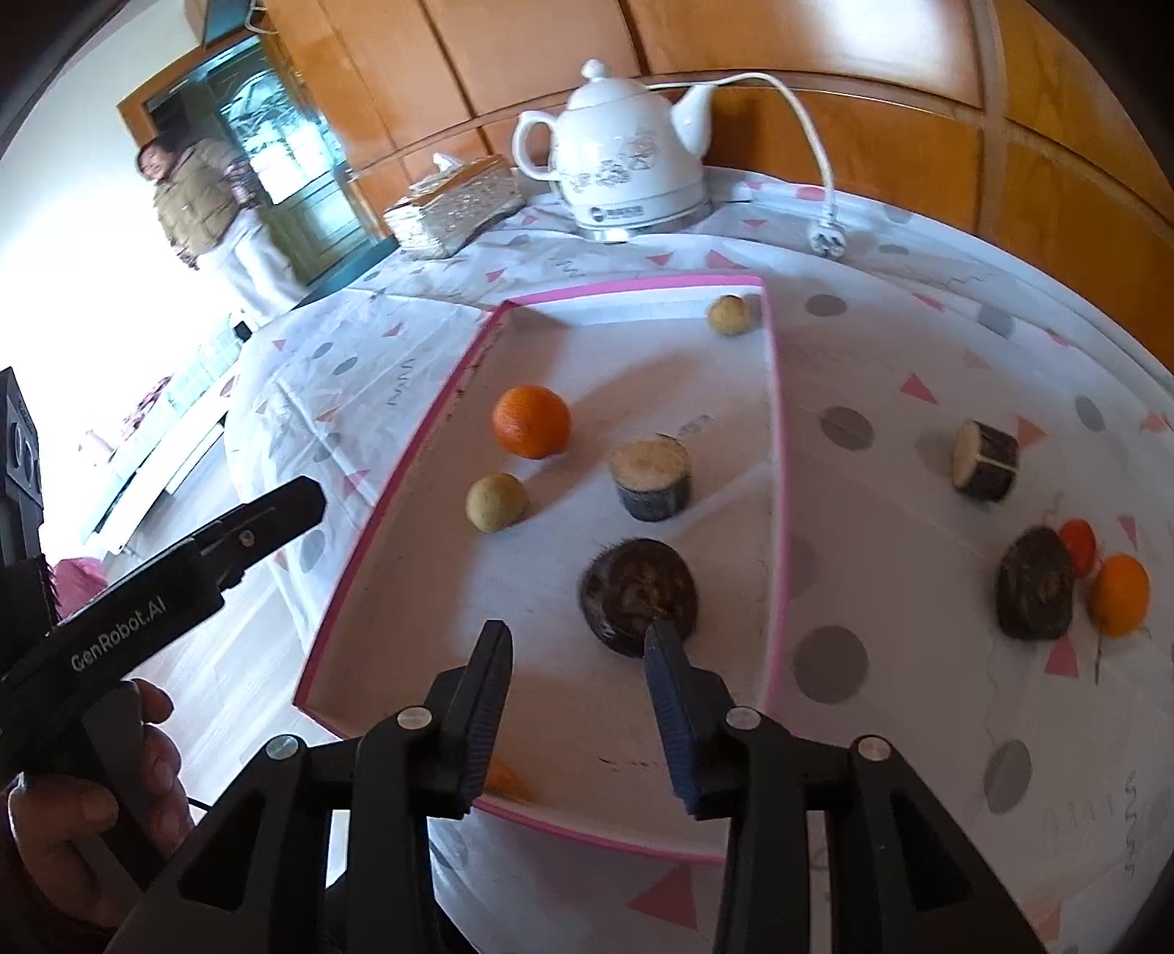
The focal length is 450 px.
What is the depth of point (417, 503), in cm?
24.2
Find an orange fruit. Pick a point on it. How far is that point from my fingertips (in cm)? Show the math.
Where the fingertips would meet: pixel (580, 637), depth ≈ 12.9 cm
Orange fruit: pixel (532, 419), depth ≈ 21.2 cm
Forward = object depth - fingertip depth = 21.2 - 12.9 = 8.3 cm
Right of the fingertips ≈ -2.2 cm
Down from the fingertips ≈ -8.1 cm
Total distance = sqrt(forward^2 + right^2 + down^2) = sqrt(8.3^2 + (-2.2)^2 + (-8.1)^2) = 11.8 cm
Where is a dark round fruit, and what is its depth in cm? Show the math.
Position in the image: (637, 584)
Edges: (585, 617), (691, 577)
Size in pixels = sqrt((691 - 585)^2 + (617 - 577)^2) = 113 px
True size ≈ 4.1 cm
Distance = focal length * true size / size in pixels = 450 * 4.1 / 113 = 16.3 cm
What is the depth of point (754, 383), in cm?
22.7
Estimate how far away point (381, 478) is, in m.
0.278
